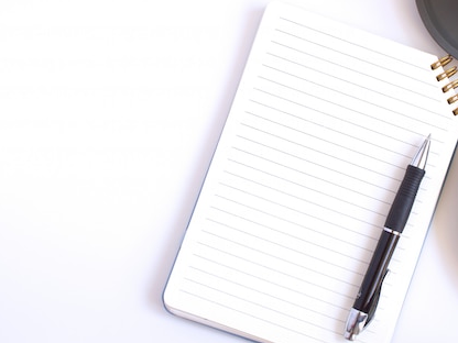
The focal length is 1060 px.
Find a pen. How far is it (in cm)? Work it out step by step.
Pixel: (385, 245)
Edges: (350, 338), (429, 135)
Apparent size = √((429 - 350)² + (338 - 135)²) = 218 px
True size ≈ 14.4 cm
Depth = focal length × true size / apparent size = 1060 × 14.4 / 218 = 70.0 cm
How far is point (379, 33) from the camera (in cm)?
73.4
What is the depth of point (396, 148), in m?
0.718
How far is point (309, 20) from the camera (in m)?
0.725
